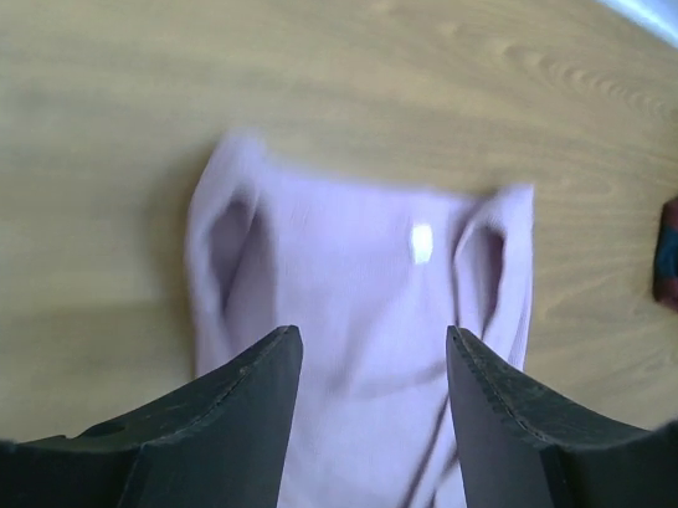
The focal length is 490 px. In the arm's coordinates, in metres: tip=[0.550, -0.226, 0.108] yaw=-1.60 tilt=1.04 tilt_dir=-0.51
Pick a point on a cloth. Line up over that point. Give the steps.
Cloth: pixel (370, 268)
Spot straight below the gripper: (269, 319)
Error right in the image ≈ 0.055 m
Error up in the image ≈ 0.023 m
Image right, in the arm's axes = (cos(yaw), sin(yaw)) = (cos(-1.60), sin(-1.60)) = (-0.029, -1.000)
Image up, in the arm's axes = (-sin(yaw), cos(yaw)) = (1.000, -0.029)
Move = error right · image right + error up · image up = 0.055 · (-0.029, -1.000) + 0.023 · (1.000, -0.029) = (0.021, -0.056) m
Goal = tip + move = (0.550, -0.226) + (0.021, -0.056) = (0.571, -0.282) m
Distance to move = √(0.021² + (-0.056)²) = 0.060 m
Lined up before moving (within 0.02 m)? 0.060 ≥ 0.02, so no
